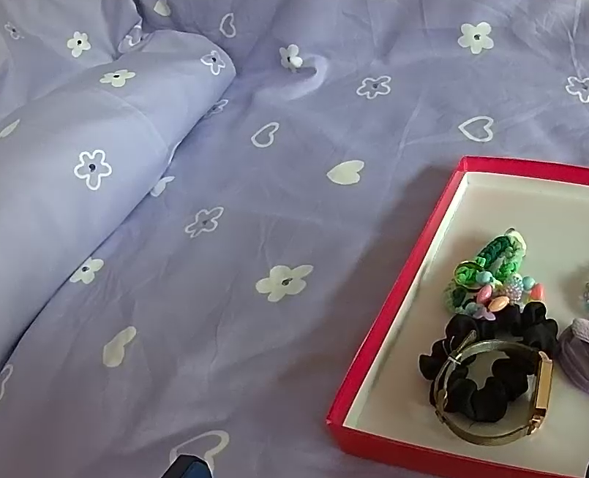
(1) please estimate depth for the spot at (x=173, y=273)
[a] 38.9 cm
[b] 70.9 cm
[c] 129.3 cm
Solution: a
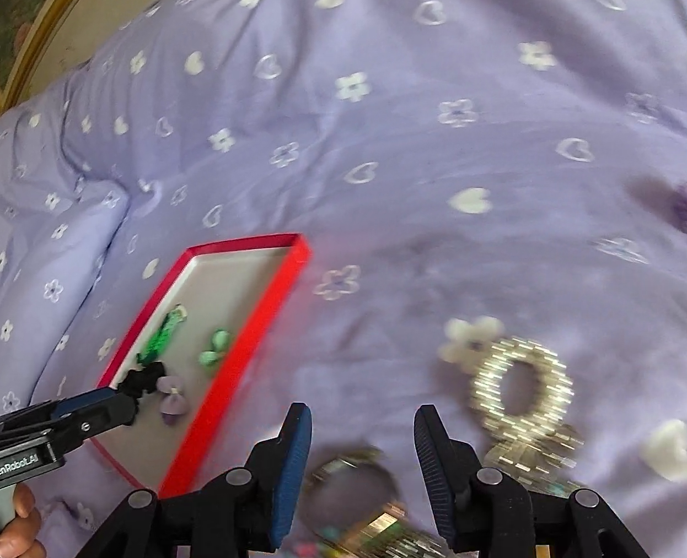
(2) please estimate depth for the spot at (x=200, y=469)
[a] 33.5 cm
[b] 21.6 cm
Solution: b
